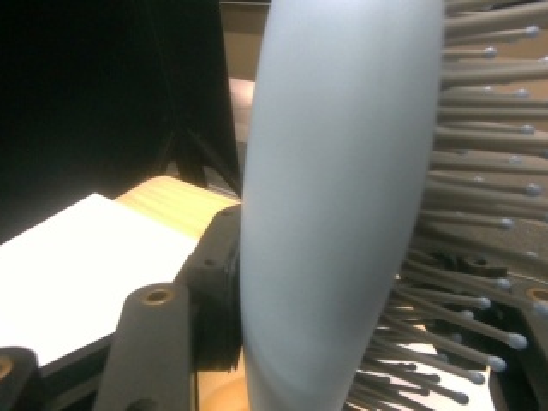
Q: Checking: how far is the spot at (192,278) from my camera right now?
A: 0.08 m
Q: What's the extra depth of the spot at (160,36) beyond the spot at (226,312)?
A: 1.22 m
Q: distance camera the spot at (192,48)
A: 1.27 m
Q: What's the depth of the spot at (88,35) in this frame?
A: 1.15 m
